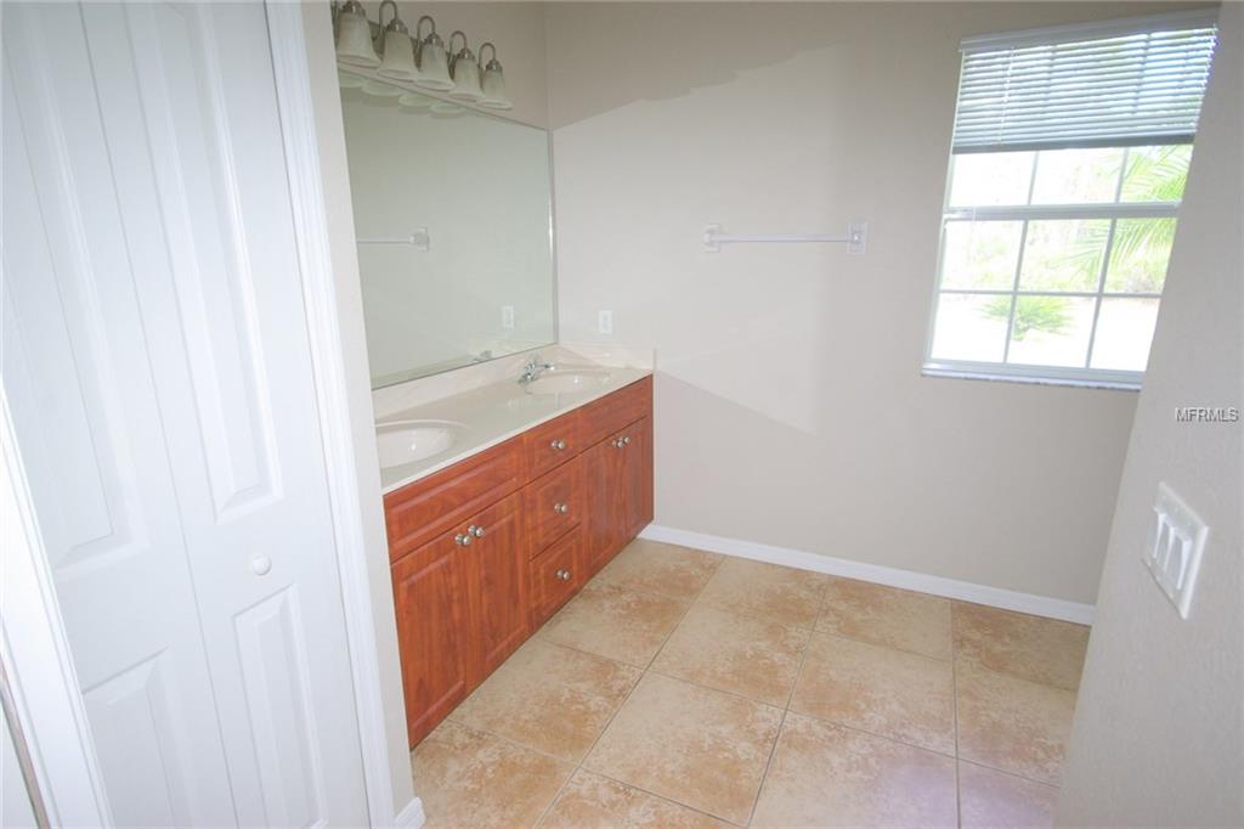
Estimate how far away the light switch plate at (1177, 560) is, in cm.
78.5
